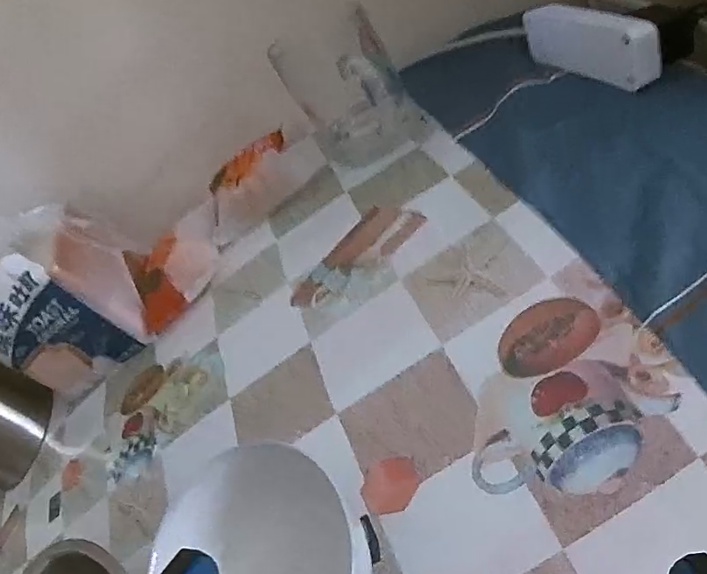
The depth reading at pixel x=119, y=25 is 41.9cm.
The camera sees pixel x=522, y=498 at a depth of 20.2cm.
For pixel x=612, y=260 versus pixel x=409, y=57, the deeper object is pixel x=409, y=57.
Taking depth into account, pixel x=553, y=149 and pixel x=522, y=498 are 22.8cm apart.
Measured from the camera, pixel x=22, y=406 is 46.0cm away.
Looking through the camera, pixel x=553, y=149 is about 32.7cm away.
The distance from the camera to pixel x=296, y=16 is 46.2cm.
